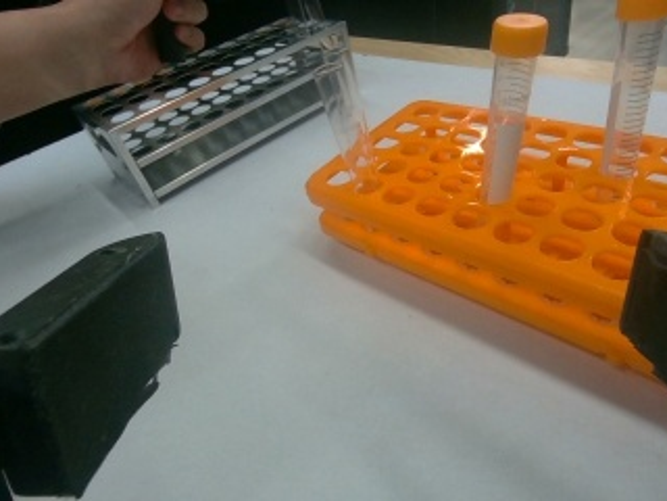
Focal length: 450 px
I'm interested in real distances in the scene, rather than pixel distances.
Pixel (96,76) and pixel (536,360) sit about 37.4 cm from each other.
The depth of pixel (407,305) is 24.8 cm.
From the viewpoint of this photo, pixel (549,234) is 19.5 cm away.
The segment joining pixel (407,305) and the orange rack seen at (551,236) has a length of 8.6 cm.
The estimated depth of the orange rack seen at (551,236) from the camera is 19.5 cm.
Between the metal rack seen at (226,103) and pixel (536,360), the nearer to the camera turns out to be pixel (536,360).
The photo places pixel (426,282) at a depth of 25.8 cm.
